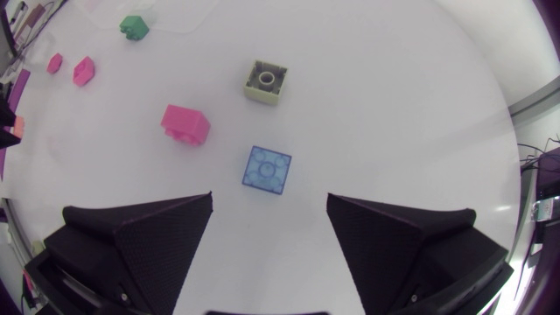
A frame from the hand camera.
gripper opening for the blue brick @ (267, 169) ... 3 centimeters
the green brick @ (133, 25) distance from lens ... 17 centimeters
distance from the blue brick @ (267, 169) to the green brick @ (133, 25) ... 24 centimeters
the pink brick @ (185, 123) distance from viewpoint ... 14 centimeters
